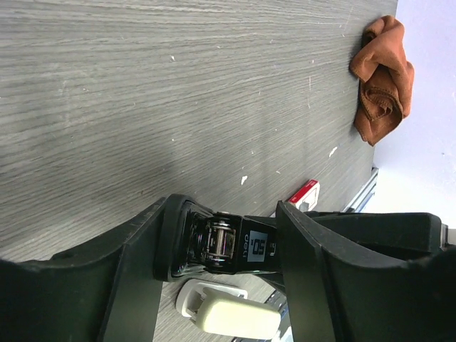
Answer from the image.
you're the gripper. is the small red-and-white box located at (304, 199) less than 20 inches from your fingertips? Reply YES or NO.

YES

